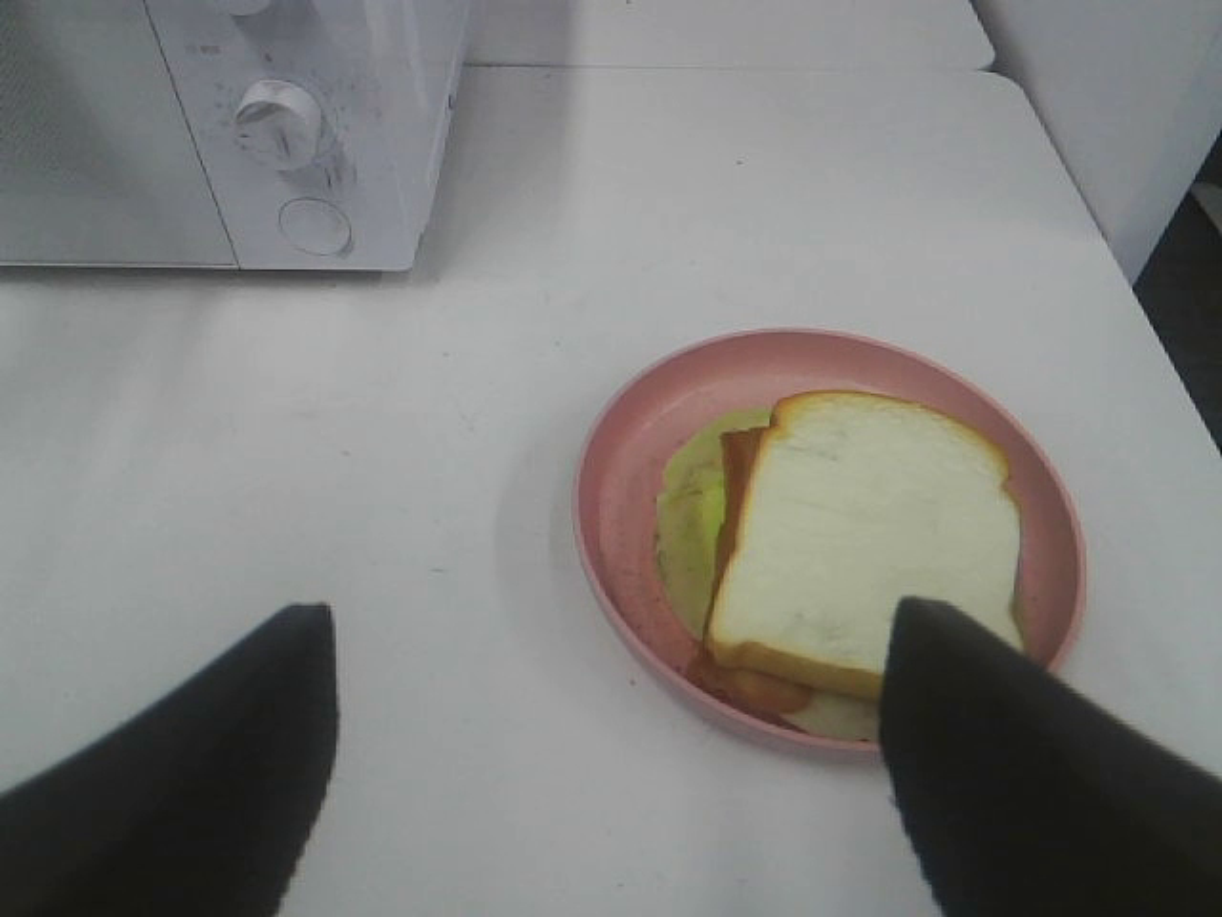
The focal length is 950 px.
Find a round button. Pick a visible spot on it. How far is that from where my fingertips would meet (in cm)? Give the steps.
Where the fingertips would meet: pixel (612, 670), depth ≈ 12.0 cm
Round button: pixel (316, 224), depth ≈ 48.9 cm
Ahead = object depth - fingertip depth = 48.9 - 12.0 = 36.9 cm
Right of the fingertips ≈ -15.1 cm
Down from the fingertips ≈ -13.2 cm
Straight-line distance = √(ahead² + right² + down²) = √(36.9² + (-15.1)² + (-13.2)²) = 42.0 cm
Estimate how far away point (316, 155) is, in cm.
44.5
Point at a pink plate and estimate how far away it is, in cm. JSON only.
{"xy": [715, 377], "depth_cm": 46.3}
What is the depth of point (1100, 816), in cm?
7.5
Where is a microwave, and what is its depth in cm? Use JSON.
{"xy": [252, 134], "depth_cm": 43.2}
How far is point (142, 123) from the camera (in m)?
0.448
